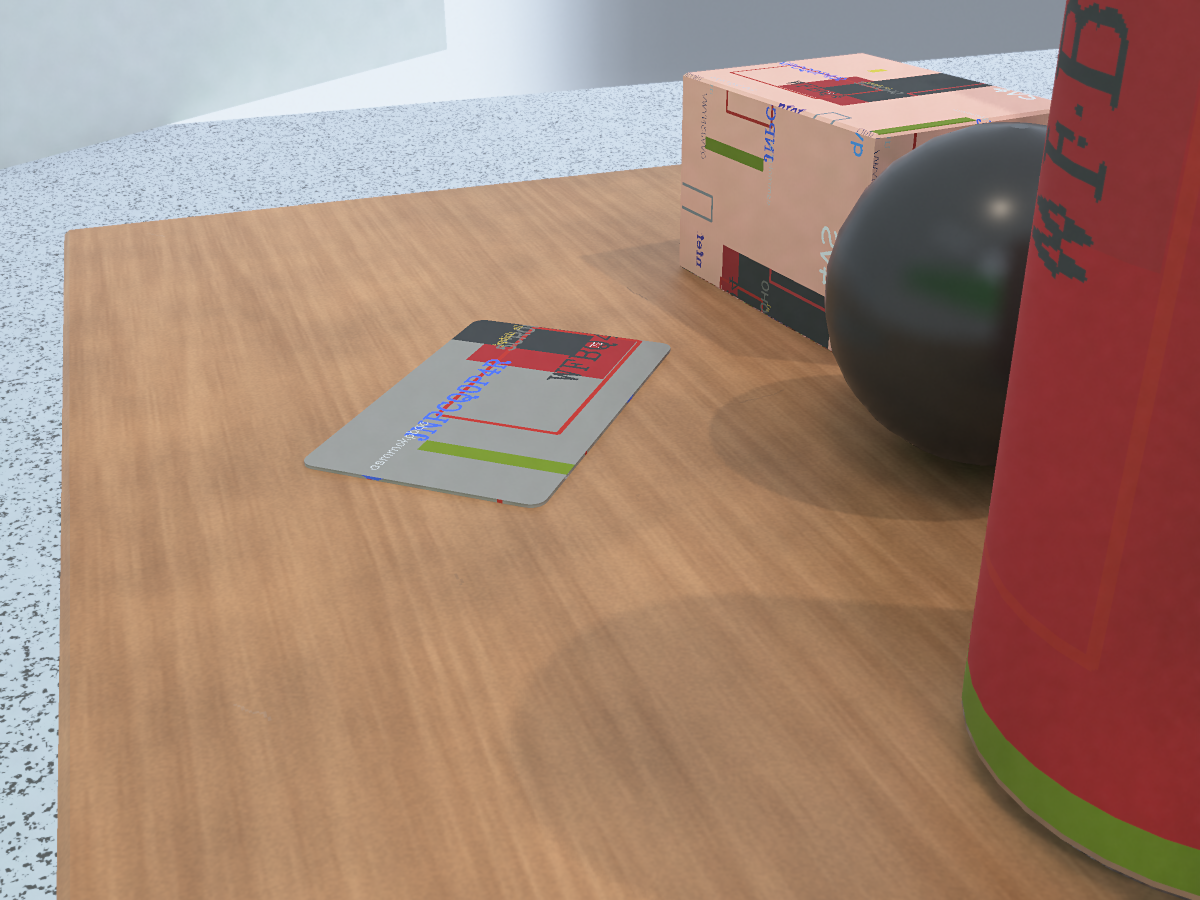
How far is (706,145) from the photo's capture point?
0.341 m

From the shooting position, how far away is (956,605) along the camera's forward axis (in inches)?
8.41

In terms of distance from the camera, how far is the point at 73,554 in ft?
0.757

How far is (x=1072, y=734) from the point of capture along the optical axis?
154mm

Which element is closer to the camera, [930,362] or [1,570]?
[930,362]

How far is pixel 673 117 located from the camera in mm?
4422

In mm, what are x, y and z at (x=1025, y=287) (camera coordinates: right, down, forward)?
(52, -20, 154)

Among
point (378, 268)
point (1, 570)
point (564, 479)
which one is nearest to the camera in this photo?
point (564, 479)

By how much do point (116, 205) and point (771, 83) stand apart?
3526 mm

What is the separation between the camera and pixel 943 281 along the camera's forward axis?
0.222m

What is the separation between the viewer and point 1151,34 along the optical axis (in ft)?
0.401

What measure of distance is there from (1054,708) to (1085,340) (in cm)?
4.7

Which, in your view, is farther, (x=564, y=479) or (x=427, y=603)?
(x=564, y=479)

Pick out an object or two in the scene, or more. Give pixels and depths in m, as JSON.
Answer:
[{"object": "card", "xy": [494, 413], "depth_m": 0.280}]

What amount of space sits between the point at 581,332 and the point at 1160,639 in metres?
0.200

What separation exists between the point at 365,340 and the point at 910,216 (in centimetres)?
14.9

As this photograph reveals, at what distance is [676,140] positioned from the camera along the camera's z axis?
412.5 centimetres

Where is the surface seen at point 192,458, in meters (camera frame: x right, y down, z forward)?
(-0.085, 0.002, 0.264)
